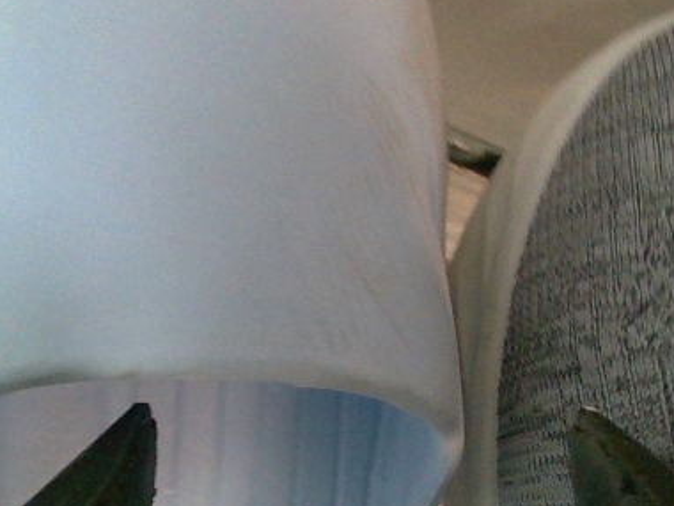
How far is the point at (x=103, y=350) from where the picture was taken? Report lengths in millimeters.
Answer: Estimated at 85 mm.
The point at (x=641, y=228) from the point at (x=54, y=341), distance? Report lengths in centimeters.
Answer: Just about 9.9 cm.
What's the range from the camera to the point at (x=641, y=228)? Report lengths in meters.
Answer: It's roughly 0.126 m from the lens.
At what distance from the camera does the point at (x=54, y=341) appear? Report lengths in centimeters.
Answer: Roughly 8.6 cm.
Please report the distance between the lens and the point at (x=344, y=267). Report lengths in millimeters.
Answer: The point at (x=344, y=267) sits about 99 mm away.
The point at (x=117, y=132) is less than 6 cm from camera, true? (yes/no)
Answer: No
